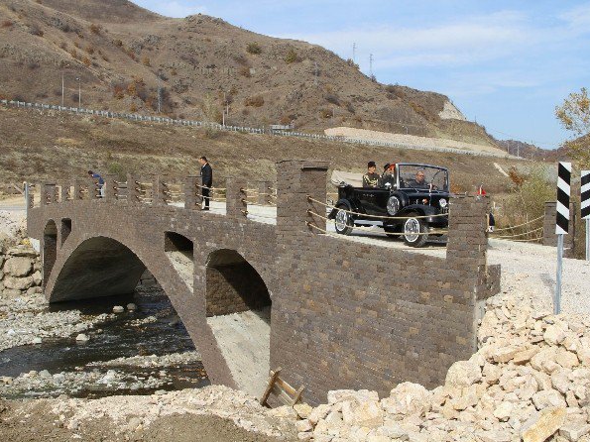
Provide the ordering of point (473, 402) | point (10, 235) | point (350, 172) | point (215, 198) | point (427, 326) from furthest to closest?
point (350, 172) → point (10, 235) → point (215, 198) → point (427, 326) → point (473, 402)

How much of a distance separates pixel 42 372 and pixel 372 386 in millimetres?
11004

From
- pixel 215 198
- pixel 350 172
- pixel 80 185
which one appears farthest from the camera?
pixel 350 172

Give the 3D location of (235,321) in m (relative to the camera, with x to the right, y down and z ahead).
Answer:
(-1.51, 2.55, 15.93)

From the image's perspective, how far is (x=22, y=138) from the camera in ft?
168

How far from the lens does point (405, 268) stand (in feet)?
32.7

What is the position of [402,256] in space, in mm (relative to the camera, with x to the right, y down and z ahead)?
(1713, 563, 10035)

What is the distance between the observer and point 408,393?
889 cm

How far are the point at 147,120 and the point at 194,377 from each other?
54.0m

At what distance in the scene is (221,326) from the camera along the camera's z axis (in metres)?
15.6

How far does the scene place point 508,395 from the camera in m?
7.76

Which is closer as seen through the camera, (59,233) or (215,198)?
(215,198)

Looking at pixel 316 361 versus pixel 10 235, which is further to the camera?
pixel 10 235

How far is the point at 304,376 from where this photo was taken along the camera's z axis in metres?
12.1

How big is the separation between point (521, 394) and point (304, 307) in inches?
206

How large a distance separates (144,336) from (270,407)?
10281mm

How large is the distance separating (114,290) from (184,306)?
13.6m

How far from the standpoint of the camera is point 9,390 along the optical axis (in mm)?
16049

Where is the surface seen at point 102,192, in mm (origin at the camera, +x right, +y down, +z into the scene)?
(-7045, -1035, 23001)

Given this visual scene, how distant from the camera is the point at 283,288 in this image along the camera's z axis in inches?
502

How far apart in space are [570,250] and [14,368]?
1538cm

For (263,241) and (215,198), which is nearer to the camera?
(263,241)

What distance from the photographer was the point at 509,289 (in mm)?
9688
